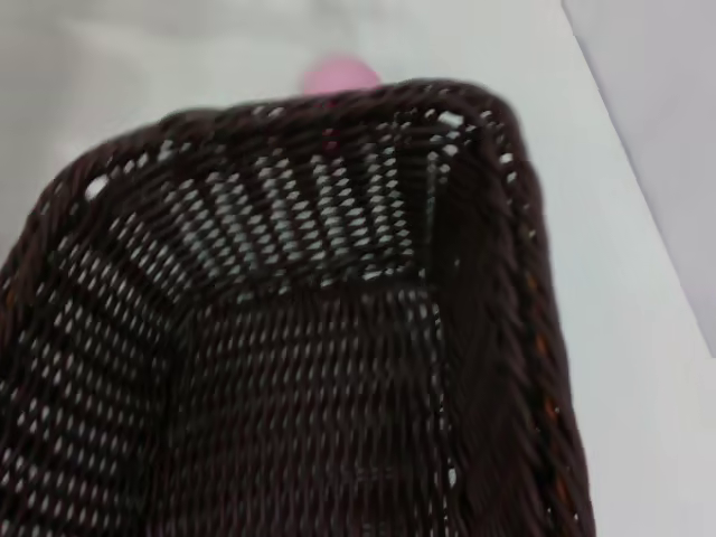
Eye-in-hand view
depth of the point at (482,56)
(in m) 0.601 m
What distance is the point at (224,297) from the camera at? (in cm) 42.6 cm
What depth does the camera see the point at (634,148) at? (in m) 0.561 m
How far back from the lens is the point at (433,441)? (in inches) 14.8 in
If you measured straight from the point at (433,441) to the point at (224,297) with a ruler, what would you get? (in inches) 6.2 in
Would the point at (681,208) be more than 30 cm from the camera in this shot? yes
